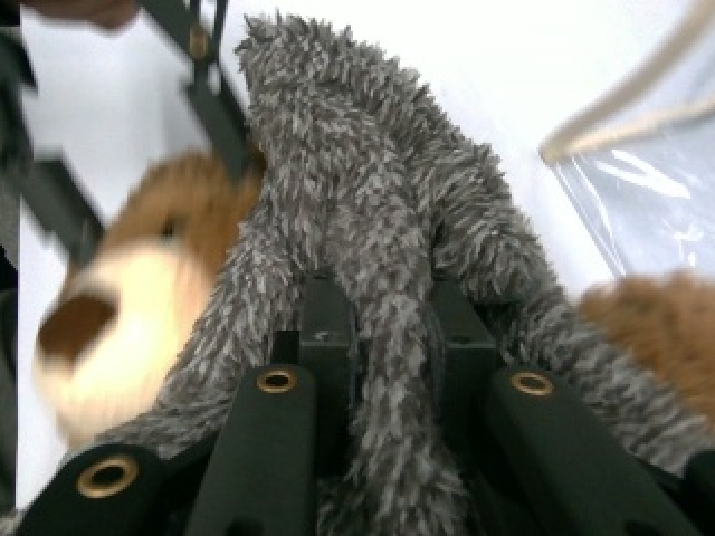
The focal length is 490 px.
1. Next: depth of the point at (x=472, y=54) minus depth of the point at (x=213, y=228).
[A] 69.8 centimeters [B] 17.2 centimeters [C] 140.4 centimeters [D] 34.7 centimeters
[B]
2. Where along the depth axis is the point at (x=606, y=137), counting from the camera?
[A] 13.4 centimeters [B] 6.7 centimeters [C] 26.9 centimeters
[C]
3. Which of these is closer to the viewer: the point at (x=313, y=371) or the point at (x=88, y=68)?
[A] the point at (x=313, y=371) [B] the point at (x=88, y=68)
[A]
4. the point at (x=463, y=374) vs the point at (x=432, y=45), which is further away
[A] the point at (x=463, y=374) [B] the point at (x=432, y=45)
[B]
